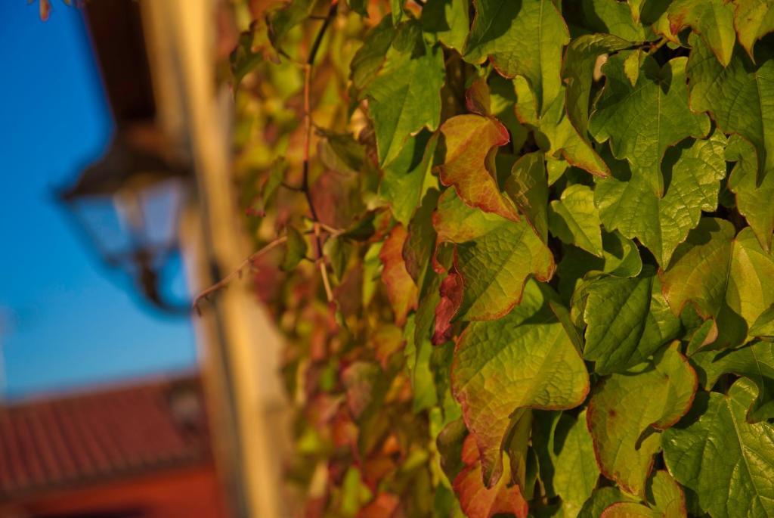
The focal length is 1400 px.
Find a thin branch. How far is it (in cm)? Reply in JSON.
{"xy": [236, 271], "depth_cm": 97.1}
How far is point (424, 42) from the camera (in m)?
0.82
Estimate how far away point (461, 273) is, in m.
0.75
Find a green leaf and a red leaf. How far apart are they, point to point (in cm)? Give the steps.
Green leaf: at (512, 376), depth ≈ 76.5 cm
Red leaf: at (475, 162), depth ≈ 76.9 cm
Offset in the image plane ≈ 11.9 cm
Depth offset = 76.9 - 76.5 = 0.4 cm
Distance = sqrt(offset in the image plane^2 + depth offset^2) = sqrt(11.9^2 + 0.4^2) = 11.9 cm
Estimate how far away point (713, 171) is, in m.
0.72
